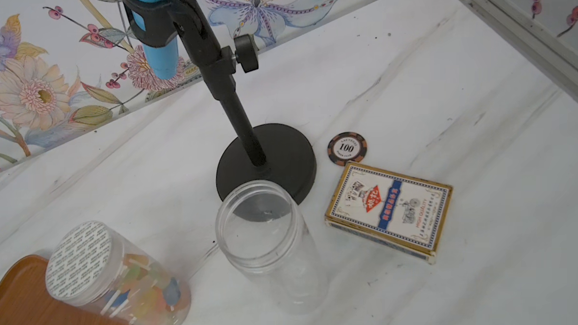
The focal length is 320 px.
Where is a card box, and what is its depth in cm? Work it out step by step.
Pixel: (388, 209)
Edges: (379, 242), (396, 173)
Size in pixels = sqrt((396 - 379)^2 + (242 - 173)^2) = 71 px
True size ≈ 6.0 cm
Depth = focal length * true size / size in pixels = 320 * 6.0 / 71 = 27.0 cm
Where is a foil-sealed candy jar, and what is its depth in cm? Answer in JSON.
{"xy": [118, 279], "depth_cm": 22.6}
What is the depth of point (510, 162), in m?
0.274
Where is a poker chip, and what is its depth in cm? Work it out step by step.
Pixel: (347, 147)
Edges: (327, 153), (367, 142)
Size in pixels = sqrt((367 - 327)^2 + (153 - 142)^2) = 41 px
True size ≈ 4.1 cm
Depth = focal length * true size / size in pixels = 320 * 4.1 / 41 = 32.0 cm
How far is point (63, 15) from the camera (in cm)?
42.9
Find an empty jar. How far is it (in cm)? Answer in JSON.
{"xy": [272, 249], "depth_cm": 18.3}
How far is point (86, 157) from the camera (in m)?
0.493
